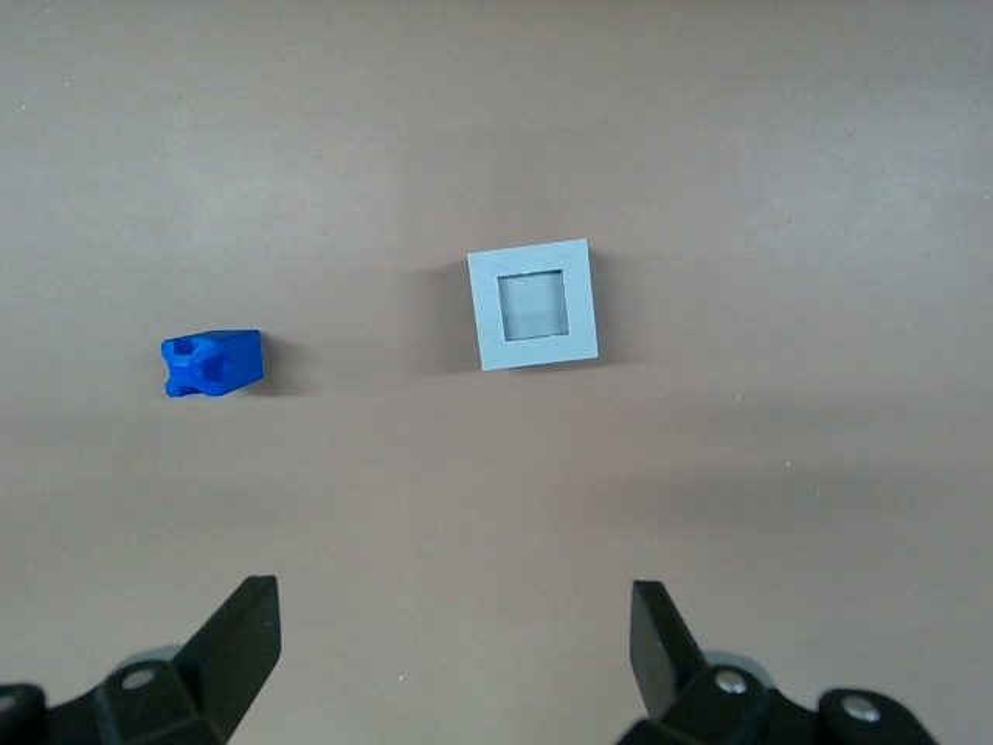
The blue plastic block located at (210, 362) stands 9 cm high.
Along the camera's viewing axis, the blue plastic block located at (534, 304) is 46 cm out.
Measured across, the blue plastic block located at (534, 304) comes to 9 cm.
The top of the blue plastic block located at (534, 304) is 8 cm above the table.
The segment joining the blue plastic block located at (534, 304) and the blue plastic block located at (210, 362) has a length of 26 cm.
